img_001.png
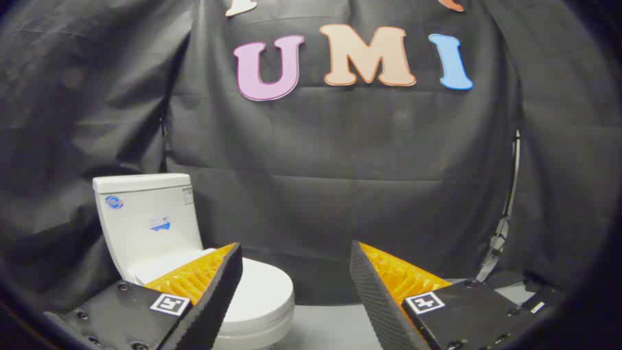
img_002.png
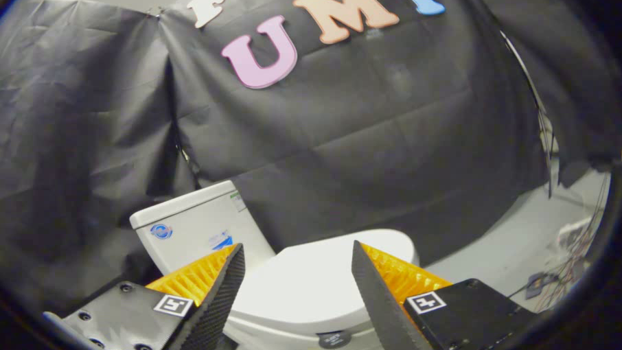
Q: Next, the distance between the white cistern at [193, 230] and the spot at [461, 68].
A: 1031 millimeters
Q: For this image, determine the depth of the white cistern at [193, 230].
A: 489 millimeters
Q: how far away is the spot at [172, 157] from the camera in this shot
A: 800 millimeters
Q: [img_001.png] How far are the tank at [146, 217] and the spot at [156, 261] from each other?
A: 171 millimeters
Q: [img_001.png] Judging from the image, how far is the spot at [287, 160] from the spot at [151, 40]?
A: 932 millimeters
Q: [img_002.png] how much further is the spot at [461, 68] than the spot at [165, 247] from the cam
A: 180 millimeters
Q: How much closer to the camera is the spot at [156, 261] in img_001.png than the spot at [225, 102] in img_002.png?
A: 280 millimeters
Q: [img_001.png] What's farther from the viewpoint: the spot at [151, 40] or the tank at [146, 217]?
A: The spot at [151, 40]
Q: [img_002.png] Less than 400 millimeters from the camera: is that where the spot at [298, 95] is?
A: No
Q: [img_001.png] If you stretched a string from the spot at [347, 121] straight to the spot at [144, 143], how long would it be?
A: 842 millimeters
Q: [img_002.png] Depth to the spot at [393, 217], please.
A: 752 millimeters
